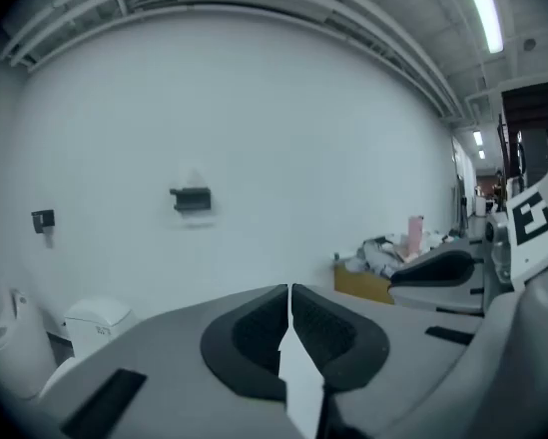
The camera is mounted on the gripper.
> Which has more distance from the camera: pixel 229,229 or pixel 350,210? Use a full sentence.
Given pixel 350,210 and pixel 229,229, the farther one from the lens is pixel 350,210.
> pixel 229,261 or pixel 191,186 nearer to camera
Use a full sentence.
The nearer to the camera, of pixel 229,261 and pixel 191,186, is pixel 191,186.
> Measure how far pixel 191,186 and pixel 229,261 are from each other. (Unit: cm) Use a full sentence.
The distance of pixel 191,186 from pixel 229,261 is about 42 centimeters.
